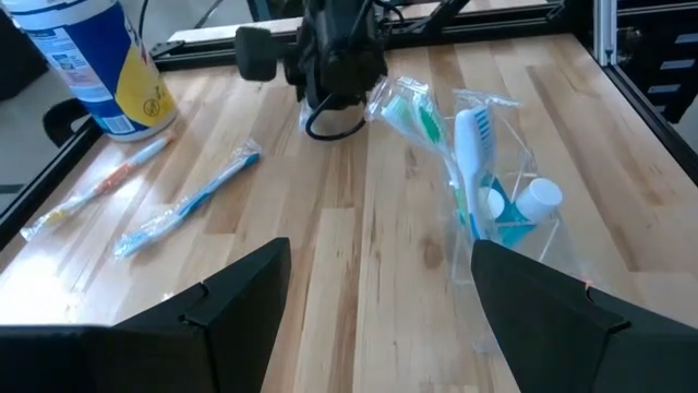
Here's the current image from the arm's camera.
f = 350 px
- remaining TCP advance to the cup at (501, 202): 0.126 m
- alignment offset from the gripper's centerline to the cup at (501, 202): Right 0.090 m and down 0.028 m
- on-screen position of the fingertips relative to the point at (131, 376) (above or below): Above
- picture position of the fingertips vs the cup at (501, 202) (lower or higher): Lower
